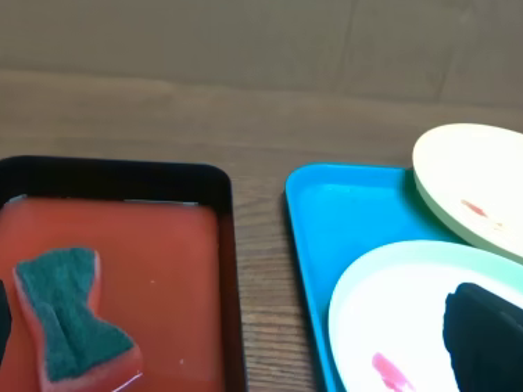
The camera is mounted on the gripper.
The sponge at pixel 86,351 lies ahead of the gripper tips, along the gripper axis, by 8.8 centimeters.
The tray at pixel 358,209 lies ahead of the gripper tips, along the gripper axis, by 25.9 centimeters.
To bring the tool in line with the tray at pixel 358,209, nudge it right.
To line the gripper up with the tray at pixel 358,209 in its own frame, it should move 11.2 centimeters right and 15.3 centimeters down.
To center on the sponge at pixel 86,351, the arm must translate left.
